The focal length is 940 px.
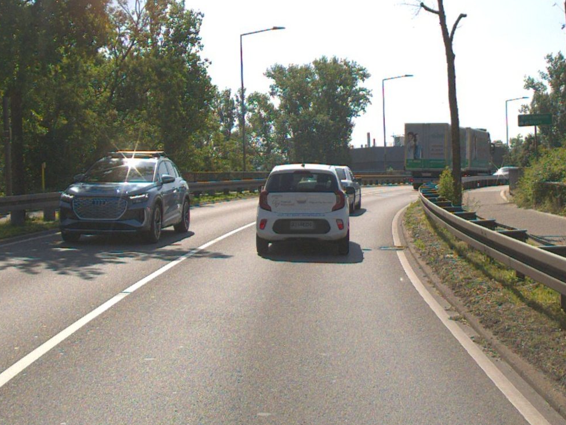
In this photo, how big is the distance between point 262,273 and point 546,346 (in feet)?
20.4

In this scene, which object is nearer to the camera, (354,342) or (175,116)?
(354,342)

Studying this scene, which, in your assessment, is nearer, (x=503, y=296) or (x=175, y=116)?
(x=503, y=296)

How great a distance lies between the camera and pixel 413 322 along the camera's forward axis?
30.4ft

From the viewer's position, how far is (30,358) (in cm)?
728

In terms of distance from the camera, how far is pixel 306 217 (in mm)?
15237

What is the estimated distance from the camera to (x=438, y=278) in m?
12.2

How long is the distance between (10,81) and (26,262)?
9.25 m

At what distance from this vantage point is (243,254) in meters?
15.6

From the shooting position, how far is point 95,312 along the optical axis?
9593 millimetres

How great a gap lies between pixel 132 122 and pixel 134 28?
12.3ft

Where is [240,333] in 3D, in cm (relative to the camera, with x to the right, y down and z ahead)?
(-38, 104, 854)

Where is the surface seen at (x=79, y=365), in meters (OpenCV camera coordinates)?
(-1.54, 1.10, 7.12)

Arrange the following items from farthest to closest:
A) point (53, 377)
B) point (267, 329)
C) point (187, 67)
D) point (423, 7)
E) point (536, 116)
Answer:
1. point (187, 67)
2. point (536, 116)
3. point (423, 7)
4. point (267, 329)
5. point (53, 377)

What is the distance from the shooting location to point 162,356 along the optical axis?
760cm

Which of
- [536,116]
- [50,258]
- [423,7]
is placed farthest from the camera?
[536,116]

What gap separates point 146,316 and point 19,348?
5.95 ft

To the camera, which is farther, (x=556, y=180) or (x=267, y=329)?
(x=556, y=180)

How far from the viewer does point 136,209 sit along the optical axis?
17.9 metres

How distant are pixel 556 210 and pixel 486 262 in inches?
453

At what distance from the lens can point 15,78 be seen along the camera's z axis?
22.0 meters

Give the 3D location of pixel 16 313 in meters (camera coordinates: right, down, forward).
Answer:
(-2.65, 0.96, 9.37)

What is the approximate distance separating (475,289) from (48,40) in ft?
51.7
